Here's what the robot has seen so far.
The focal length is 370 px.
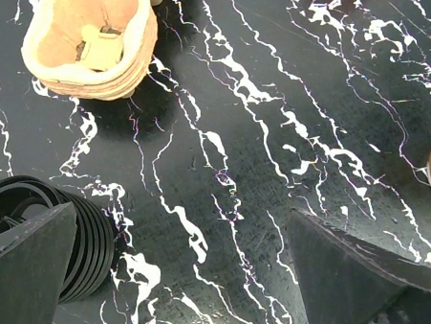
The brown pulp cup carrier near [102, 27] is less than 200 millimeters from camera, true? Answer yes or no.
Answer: No.
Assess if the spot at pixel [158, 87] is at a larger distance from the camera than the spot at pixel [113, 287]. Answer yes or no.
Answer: Yes.
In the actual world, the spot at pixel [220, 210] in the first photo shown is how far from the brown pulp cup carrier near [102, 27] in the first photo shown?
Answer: The distance is about 207 millimeters.
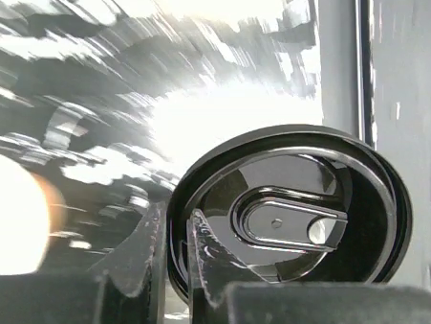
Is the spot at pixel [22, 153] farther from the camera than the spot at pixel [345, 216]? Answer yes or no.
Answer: Yes.
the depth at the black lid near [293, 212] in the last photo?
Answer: Depth: 138 millimeters.
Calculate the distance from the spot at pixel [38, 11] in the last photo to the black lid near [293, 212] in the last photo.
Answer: 273 millimeters
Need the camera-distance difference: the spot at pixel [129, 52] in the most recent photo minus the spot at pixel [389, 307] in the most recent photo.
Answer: Something like 269 millimeters.
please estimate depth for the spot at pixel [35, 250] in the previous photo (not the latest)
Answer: Depth: 108 millimeters.
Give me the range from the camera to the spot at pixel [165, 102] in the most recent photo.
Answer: Somewhere near 305 millimeters.
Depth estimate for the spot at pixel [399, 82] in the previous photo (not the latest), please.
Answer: Close to 338 millimeters.
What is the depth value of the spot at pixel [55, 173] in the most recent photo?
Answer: Somewhere near 291 millimeters.
